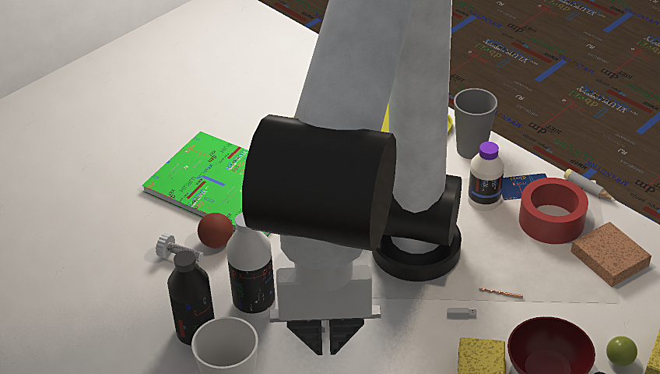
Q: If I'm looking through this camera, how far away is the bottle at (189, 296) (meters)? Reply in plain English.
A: 1.51 metres or so.
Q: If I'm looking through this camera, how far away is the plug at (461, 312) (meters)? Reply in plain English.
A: 1.60 metres or so.
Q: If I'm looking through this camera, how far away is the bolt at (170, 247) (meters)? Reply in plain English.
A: 1.70 metres or so.
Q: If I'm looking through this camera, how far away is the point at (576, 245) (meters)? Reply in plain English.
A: 1.68 metres or so.
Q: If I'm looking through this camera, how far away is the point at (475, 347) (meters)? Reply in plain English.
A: 1.53 metres or so.
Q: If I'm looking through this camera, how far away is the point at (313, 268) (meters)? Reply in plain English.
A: 0.99 metres or so.
